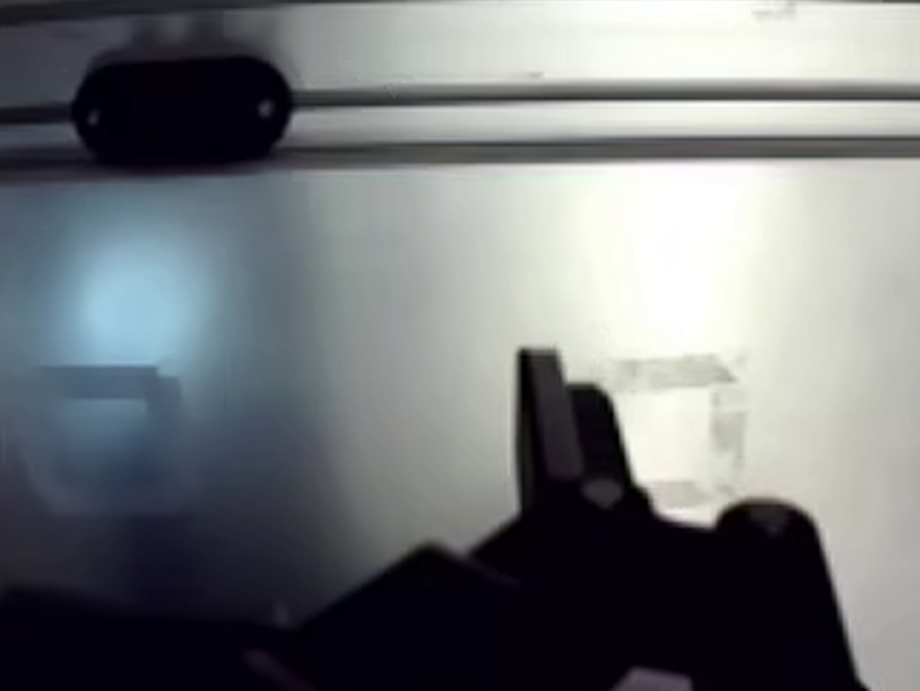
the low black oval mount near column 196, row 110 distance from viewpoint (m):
0.495
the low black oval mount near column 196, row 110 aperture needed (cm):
4.8
